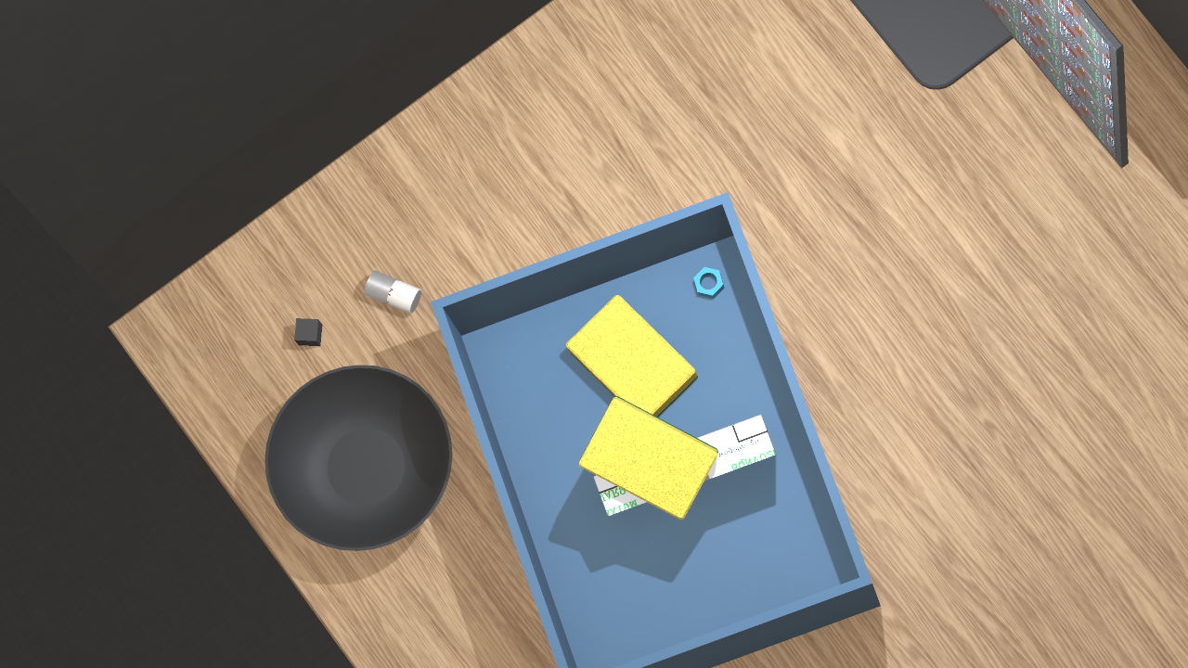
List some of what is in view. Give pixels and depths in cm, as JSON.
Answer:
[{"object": "bowl", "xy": [358, 457], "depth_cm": 444.8}, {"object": "block", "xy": [308, 332], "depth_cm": 446.5}]

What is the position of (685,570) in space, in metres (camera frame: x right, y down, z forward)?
(0.087, 0.225, 4.384)

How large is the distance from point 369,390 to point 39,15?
0.48 metres

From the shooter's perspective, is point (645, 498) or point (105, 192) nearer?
point (645, 498)

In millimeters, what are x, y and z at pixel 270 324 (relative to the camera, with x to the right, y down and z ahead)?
(-316, -10, 4495)

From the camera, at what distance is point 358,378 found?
4436mm

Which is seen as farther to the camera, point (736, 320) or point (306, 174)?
point (306, 174)

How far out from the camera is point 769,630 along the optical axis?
4287mm

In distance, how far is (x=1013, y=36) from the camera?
4337mm

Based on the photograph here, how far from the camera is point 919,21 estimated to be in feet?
14.68

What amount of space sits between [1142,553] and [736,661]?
0.40m

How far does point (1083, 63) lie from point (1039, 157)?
0.34 m

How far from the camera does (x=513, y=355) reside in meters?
4.45

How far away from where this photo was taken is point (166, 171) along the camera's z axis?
5.01 meters

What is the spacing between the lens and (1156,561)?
433.3cm

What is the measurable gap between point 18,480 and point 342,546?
1.18m

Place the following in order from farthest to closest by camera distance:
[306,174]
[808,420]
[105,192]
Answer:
[306,174] > [105,192] > [808,420]

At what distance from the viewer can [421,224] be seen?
14.762 feet
